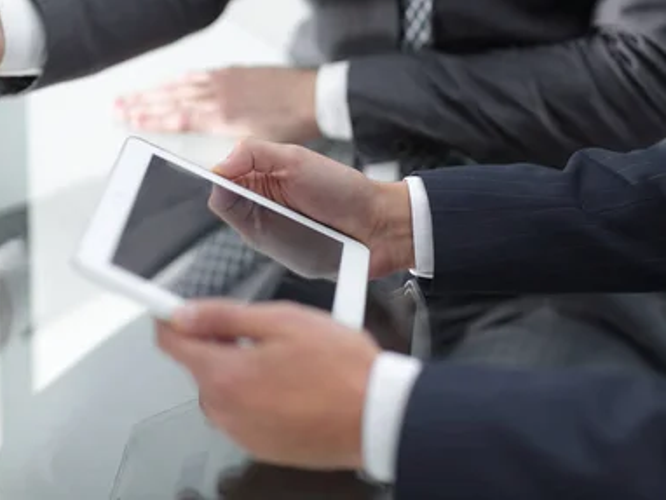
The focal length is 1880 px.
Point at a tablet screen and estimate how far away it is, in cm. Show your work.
Location: (215, 239)
Edge pixels: (126, 222), (339, 263)
Span in the image = sqrt((339 - 126)^2 + (263 - 222)^2) = 217 px
Real span ≈ 15.7 cm
Distance from the camera = focal length * real span / span in the image = 1880 * 15.7 / 217 = 136.0 cm
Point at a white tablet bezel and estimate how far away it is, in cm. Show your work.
Location: (164, 298)
Edge pixels: (95, 215), (366, 277)
Span in the image = sqrt((366 - 95)^2 + (277 - 215)^2) = 278 px
Real span ≈ 19.2 cm
Distance from the camera = focal length * real span / span in the image = 1880 * 19.2 / 278 = 129.8 cm
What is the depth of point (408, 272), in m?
1.478
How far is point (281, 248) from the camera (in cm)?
140.6
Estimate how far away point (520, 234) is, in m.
1.452
